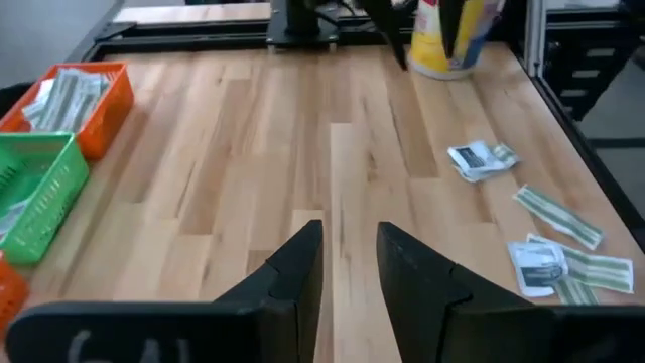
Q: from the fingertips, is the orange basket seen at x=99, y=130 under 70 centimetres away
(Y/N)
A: Y
